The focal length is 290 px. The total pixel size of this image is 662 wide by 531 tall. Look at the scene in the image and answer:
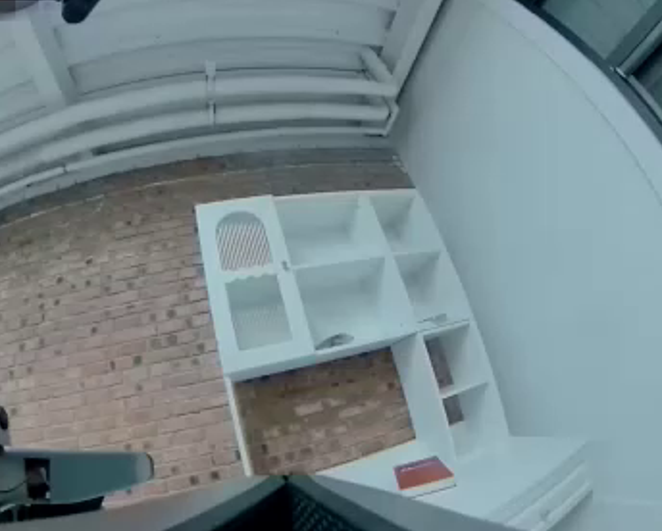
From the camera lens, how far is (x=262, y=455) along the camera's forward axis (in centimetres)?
95.9

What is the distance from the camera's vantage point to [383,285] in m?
1.210

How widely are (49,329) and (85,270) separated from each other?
1.095 ft

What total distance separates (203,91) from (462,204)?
1378 millimetres

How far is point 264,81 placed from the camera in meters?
1.331

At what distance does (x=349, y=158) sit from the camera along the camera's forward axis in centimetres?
188.1

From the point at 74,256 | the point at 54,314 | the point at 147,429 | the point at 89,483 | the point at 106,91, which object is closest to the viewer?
the point at 89,483

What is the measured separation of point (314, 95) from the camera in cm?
163.9

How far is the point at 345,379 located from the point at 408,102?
167.5 centimetres

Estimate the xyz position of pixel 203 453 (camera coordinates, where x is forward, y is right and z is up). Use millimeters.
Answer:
(899, -489, -714)

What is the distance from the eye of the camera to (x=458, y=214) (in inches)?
60.99

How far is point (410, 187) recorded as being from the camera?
74.40 inches

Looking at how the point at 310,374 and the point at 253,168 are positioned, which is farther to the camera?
the point at 253,168

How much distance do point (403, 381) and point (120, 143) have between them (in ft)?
6.180

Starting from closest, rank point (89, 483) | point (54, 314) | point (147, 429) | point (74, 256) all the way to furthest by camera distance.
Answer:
1. point (89, 483)
2. point (147, 429)
3. point (54, 314)
4. point (74, 256)

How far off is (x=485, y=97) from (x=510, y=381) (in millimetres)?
1343

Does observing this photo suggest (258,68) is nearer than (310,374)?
No

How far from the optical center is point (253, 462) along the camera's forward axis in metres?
0.934

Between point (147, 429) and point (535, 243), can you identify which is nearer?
point (147, 429)

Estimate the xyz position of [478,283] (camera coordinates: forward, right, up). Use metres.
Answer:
(1.456, 0.757, -0.072)

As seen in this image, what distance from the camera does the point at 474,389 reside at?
1119mm

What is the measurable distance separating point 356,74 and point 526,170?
1.244 meters

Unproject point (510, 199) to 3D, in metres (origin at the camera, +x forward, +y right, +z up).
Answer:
(1.246, 0.798, 0.318)
